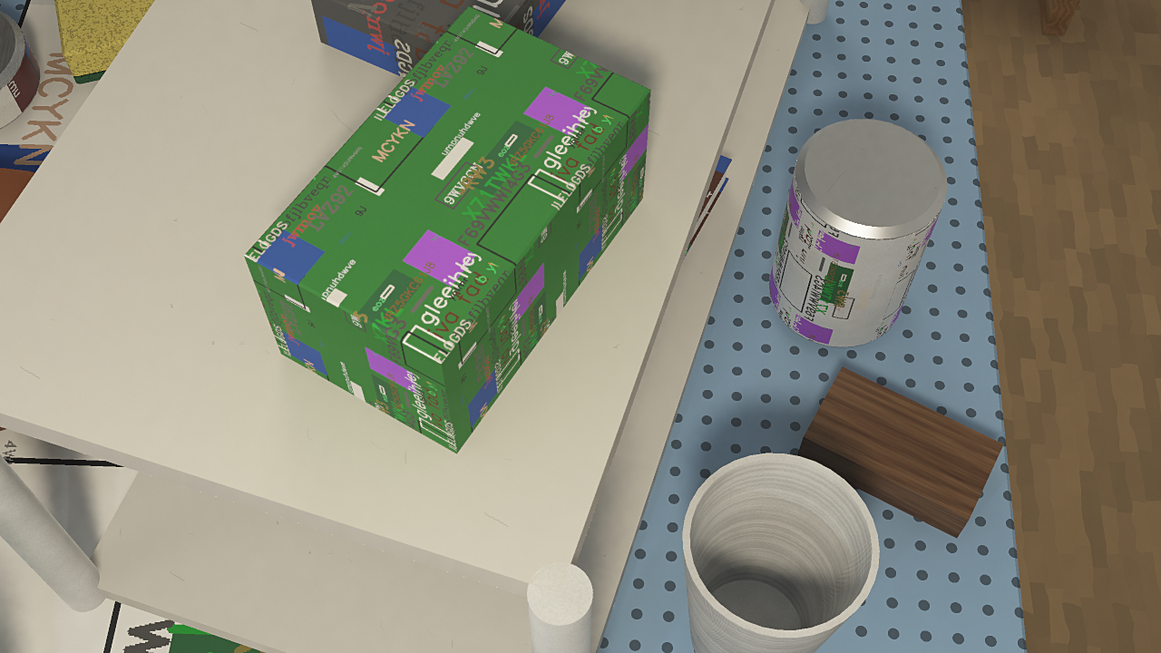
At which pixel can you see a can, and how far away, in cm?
(854, 230), 62.3 cm

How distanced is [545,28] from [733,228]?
0.746 feet

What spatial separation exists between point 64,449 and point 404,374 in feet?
1.128

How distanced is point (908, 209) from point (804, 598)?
191 mm

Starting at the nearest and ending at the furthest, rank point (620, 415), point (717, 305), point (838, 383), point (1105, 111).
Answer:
point (620, 415) < point (838, 383) < point (717, 305) < point (1105, 111)

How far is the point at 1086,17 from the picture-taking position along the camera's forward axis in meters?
1.980

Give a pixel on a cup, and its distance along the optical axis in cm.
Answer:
(775, 556), 61.7 cm

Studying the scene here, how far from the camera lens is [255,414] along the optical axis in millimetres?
451

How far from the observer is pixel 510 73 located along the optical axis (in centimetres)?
44.9

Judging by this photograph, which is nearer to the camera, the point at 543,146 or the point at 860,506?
the point at 543,146

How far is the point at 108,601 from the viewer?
63.7cm

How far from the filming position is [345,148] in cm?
43.1

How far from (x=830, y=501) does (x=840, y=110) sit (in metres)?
0.323

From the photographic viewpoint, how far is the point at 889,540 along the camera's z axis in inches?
25.85

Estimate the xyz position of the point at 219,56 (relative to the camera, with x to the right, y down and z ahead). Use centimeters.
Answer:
(-14.7, -11.0, 53.6)

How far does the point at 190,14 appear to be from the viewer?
1.799ft

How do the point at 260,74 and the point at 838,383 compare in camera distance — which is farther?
the point at 838,383

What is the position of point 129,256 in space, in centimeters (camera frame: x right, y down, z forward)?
(-16.7, -2.6, 48.5)

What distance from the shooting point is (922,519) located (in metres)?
0.660
